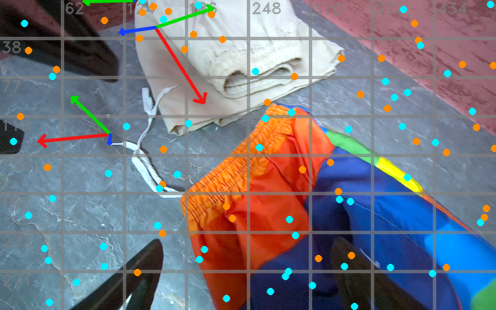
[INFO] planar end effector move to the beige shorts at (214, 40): Left by 2 in / up by 4 in
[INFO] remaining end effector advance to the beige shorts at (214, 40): 9 in
